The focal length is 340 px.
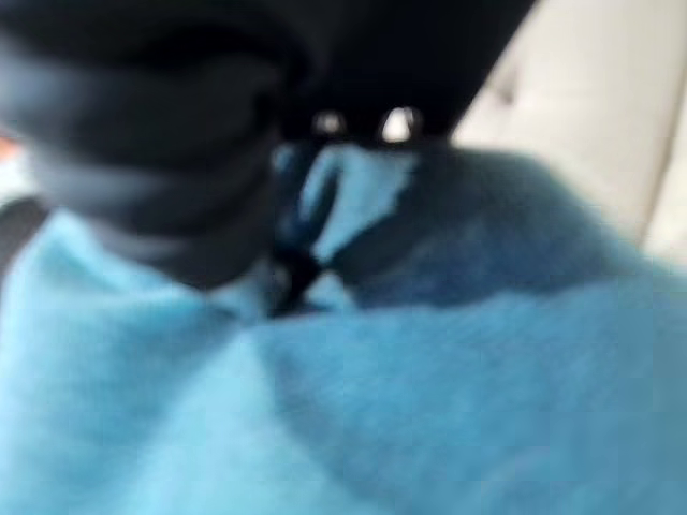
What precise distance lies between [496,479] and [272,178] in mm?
76

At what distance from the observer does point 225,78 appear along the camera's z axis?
2.02 inches

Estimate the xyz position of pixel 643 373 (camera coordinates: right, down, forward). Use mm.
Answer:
(62, 19, 66)

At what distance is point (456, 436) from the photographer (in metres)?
0.07

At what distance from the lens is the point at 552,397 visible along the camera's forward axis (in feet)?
0.23

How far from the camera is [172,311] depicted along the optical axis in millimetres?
81

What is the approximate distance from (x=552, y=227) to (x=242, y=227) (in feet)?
0.24

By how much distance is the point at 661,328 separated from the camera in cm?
6.9

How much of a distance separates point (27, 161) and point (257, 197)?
39 millimetres

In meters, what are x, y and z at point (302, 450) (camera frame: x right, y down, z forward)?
(-0.005, 0.037, 0.071)

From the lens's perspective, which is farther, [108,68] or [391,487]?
[391,487]

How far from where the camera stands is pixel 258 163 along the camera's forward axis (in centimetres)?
6.5

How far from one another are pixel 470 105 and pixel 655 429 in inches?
3.12

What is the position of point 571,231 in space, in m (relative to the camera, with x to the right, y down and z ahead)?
(0.059, -0.010, 0.082)

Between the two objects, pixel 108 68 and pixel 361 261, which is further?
pixel 361 261

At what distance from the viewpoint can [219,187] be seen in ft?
0.20

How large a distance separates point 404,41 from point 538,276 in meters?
0.06

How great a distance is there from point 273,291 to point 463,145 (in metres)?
0.07

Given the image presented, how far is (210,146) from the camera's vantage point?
5.7 centimetres

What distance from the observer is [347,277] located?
0.08 meters

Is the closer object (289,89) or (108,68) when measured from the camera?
(108,68)
